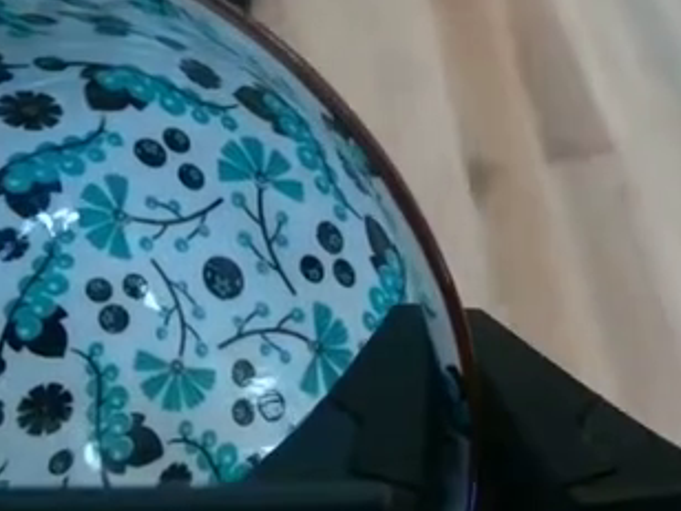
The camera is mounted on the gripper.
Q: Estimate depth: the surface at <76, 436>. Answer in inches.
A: 5.7 inches.
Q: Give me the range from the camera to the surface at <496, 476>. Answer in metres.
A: 0.080 metres or so.
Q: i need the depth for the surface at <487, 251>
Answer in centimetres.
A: That's 37.6 centimetres.
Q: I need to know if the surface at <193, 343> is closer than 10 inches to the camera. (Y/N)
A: Y
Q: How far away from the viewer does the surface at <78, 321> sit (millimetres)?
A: I'd estimate 145 millimetres.
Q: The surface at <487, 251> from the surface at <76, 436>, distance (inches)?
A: My estimate is 10.5 inches.
